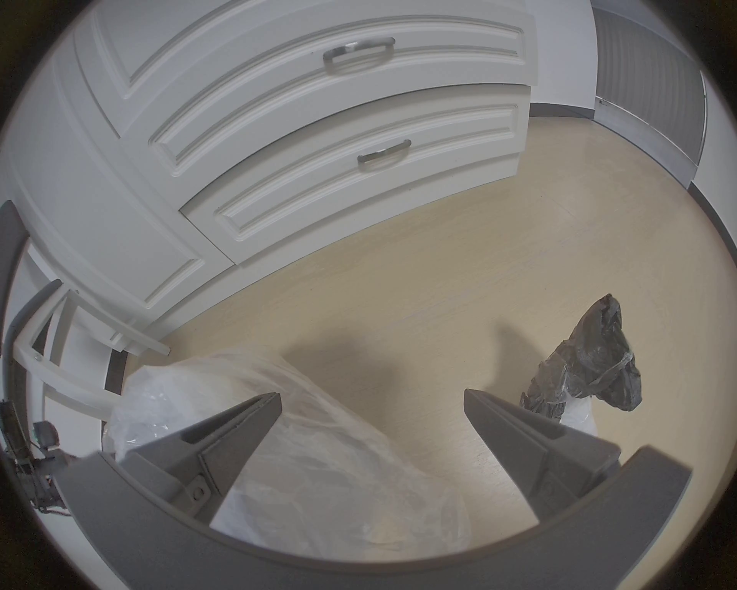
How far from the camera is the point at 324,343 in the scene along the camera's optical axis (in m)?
0.345

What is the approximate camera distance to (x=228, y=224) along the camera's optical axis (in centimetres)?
33.9

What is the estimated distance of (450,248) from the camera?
37.9 centimetres

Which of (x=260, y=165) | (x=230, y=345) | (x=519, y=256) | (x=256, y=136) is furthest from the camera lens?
(x=230, y=345)

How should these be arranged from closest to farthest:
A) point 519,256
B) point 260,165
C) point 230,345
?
point 260,165 < point 519,256 < point 230,345

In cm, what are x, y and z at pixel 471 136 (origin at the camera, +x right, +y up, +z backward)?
(22.5, 34.6, -33.2)

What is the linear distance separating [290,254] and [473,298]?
41.3cm

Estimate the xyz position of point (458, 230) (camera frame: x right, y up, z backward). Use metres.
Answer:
(0.194, 0.142, -0.397)

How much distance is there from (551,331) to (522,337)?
2.12 inches

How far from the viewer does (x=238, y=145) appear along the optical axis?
23.0 centimetres

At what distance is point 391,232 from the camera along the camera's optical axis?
445 mm

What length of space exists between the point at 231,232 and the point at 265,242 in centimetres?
7.7

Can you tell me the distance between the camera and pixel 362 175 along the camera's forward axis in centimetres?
35.8

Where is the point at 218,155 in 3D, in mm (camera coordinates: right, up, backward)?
(-239, 224, -228)

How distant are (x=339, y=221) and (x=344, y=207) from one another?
0.041 m

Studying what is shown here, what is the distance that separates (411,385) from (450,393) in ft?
0.183

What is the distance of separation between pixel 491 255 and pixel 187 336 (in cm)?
83.8

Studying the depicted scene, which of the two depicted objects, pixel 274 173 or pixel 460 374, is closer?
pixel 460 374

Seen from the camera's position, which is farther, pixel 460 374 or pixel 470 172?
pixel 470 172

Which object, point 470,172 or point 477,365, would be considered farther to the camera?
point 470,172

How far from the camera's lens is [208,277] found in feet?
1.359

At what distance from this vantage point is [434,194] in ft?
1.462

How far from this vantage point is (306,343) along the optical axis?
35.6 cm
